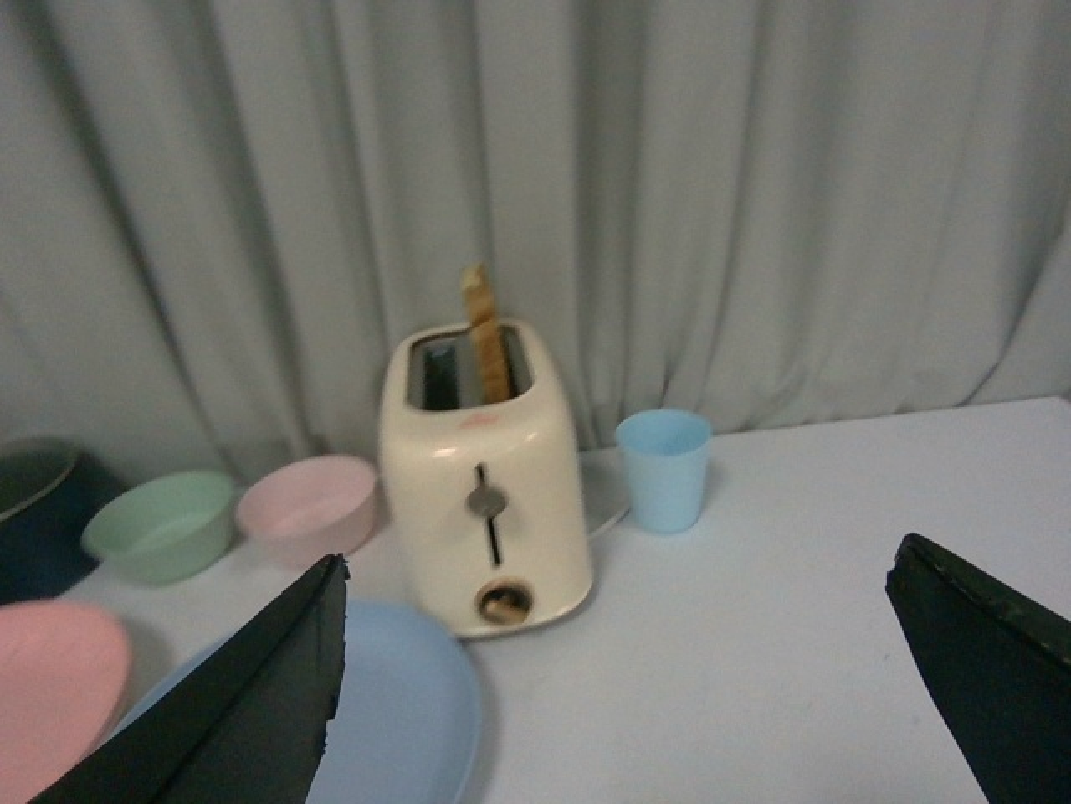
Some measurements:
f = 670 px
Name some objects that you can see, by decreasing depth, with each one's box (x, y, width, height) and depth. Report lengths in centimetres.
1. green bowl: [82, 471, 154, 114]; 61.9 cm
2. pink bowl: [236, 454, 141, 116]; 61.7 cm
3. dark teal cup: [0, 437, 124, 168]; 54.5 cm
4. light blue cup: [616, 409, 95, 124]; 51.0 cm
5. gray curtain: [0, 0, 1071, 479]; 50.7 cm
6. pink plate: [0, 600, 132, 204]; 47.7 cm
7. blue plate: [119, 601, 363, 203]; 41.0 cm
8. cream toaster: [380, 320, 212, 316]; 39.4 cm

